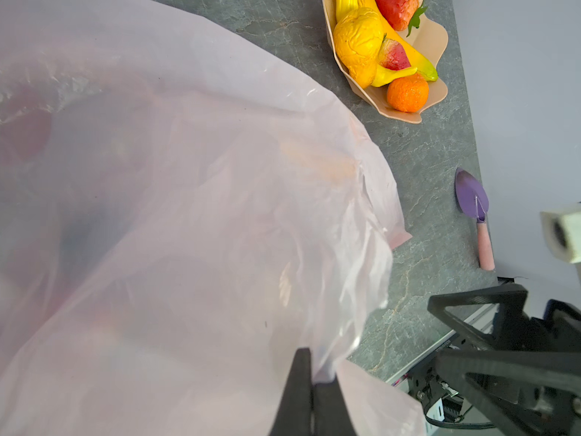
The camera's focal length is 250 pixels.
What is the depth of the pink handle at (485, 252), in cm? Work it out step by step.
Physical size ≈ 10.1 cm
Edges: (480, 222), (488, 270)
Apparent size = √((488 − 480)² + (270 − 222)²) = 49 px
Distance = focal length × physical size / apparent size = 250 × 10.1 / 49 = 51.5 cm
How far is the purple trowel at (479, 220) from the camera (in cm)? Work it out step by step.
Physical size ≈ 19.9 cm
Edges: (462, 169), (493, 260)
Apparent size = √((493 − 462)² + (260 − 169)²) = 96 px
Distance = focal length × physical size / apparent size = 250 × 19.9 / 96 = 51.8 cm
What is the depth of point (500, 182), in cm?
59.0
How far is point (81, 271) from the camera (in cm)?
18.6
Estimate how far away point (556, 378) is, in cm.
11.6
